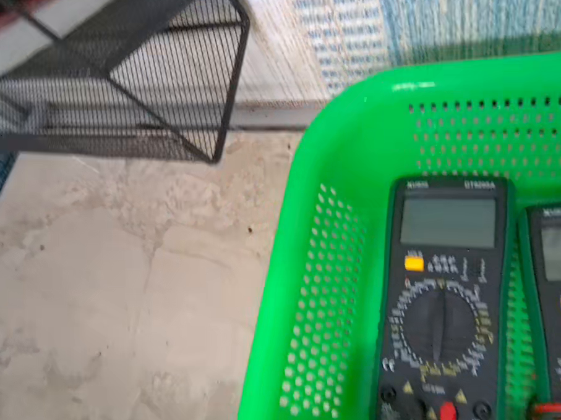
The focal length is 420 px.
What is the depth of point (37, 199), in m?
0.48
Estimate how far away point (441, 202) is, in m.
0.29
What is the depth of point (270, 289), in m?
0.24
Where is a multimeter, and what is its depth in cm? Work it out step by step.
Pixel: (441, 354)
Endpoints: (384, 306), (504, 316)
Size in pixels = sqrt((504 - 384)**2 + (316 - 306)**2) = 120 px
True size ~ 7.5 cm
Depth = focal length * true size / size in pixels = 420 * 7.5 / 120 = 26.2 cm
